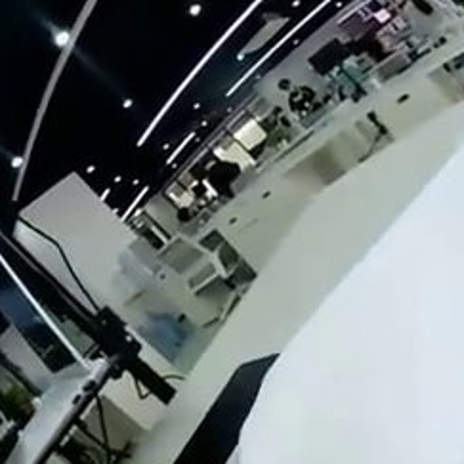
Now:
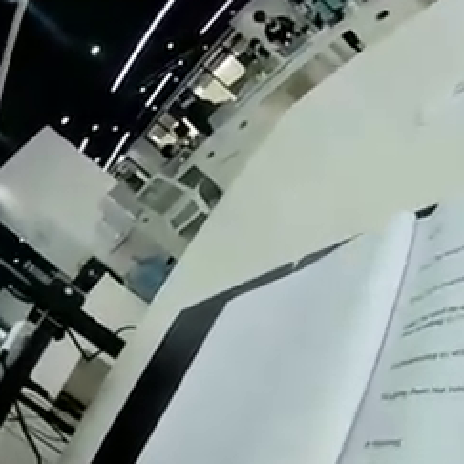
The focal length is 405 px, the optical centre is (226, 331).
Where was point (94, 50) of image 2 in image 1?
[126, 103]
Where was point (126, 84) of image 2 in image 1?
[152, 140]
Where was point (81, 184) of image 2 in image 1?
[102, 234]
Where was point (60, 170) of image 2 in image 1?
[83, 218]
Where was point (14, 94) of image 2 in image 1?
[46, 137]
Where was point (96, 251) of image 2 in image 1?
[110, 301]
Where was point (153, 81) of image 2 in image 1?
[177, 139]
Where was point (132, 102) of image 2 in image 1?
[155, 157]
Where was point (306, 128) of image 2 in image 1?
[337, 221]
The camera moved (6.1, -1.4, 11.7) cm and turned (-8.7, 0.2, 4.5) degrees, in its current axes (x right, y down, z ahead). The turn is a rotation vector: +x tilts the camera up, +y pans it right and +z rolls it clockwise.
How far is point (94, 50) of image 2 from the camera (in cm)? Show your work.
Match in image 1: (126, 103)
Lens distortion: too large to triangulate
Depth by eye ≈ 380.8 cm
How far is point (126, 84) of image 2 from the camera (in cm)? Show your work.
Match in image 1: (152, 140)
Lens distortion: too large to triangulate
Depth by eye ≈ 473.5 cm
